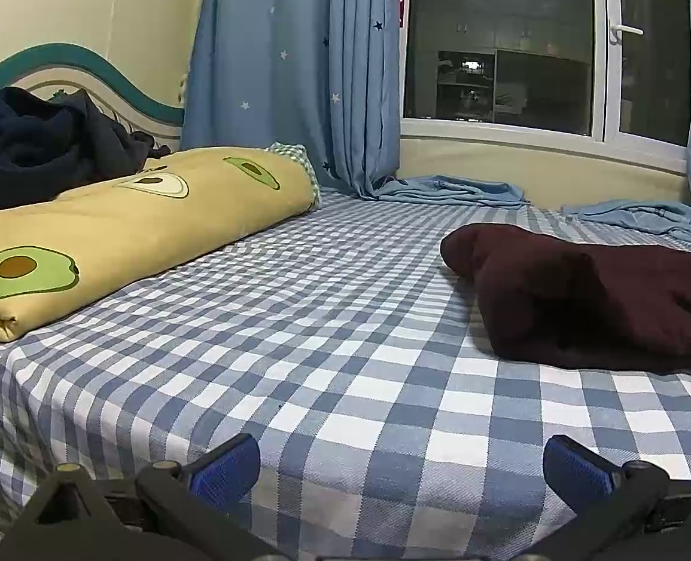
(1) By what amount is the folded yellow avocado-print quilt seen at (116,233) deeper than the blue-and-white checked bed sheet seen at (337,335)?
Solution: 0.17 m
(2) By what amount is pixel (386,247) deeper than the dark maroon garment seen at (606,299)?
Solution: 0.46 m
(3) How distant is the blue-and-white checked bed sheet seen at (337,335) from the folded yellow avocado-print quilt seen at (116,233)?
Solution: 0.37 m
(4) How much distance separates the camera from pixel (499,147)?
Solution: 1.58 m
